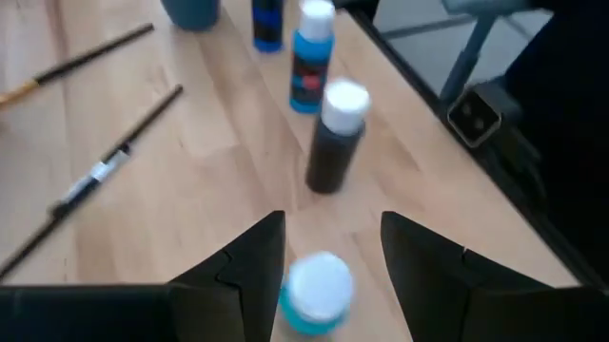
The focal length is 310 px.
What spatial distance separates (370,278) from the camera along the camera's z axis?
226mm

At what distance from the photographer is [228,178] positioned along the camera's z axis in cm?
25.9

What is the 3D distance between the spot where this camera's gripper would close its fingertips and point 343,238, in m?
0.136

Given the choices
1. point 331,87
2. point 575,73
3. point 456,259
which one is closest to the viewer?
point 456,259

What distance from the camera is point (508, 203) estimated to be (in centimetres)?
27.2

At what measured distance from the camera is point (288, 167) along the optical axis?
27.0cm

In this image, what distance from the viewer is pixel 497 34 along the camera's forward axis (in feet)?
5.741

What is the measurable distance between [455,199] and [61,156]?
0.337m

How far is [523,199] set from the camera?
27.3 cm

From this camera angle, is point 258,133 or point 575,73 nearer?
point 258,133

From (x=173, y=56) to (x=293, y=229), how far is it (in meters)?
0.233

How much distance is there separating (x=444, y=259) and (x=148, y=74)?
0.333m

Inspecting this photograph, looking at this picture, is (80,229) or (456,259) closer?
(456,259)

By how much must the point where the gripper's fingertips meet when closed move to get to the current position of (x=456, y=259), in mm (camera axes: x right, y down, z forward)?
(23, 0, -42)

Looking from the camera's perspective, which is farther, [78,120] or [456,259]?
[78,120]

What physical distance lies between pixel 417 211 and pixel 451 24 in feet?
6.676

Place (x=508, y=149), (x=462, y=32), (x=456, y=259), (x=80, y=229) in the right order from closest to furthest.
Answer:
(x=456, y=259) → (x=80, y=229) → (x=508, y=149) → (x=462, y=32)

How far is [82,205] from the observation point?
0.234 m

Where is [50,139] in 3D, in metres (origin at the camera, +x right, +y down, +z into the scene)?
(-0.220, -0.030, 0.262)

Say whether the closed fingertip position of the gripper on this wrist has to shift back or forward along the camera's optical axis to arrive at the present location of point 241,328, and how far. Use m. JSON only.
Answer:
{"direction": "back", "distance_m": 0.049}

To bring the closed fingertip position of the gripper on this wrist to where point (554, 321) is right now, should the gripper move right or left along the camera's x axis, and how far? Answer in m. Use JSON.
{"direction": "right", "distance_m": 0.023}

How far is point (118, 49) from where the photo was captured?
32.7 centimetres

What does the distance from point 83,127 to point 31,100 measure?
6.2cm

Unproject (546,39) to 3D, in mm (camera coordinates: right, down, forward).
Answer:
(454, -255, 578)

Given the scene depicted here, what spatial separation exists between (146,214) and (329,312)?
0.173 meters

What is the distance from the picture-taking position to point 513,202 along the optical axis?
272 mm

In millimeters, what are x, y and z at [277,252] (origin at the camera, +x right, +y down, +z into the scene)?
(-9, 23, 91)
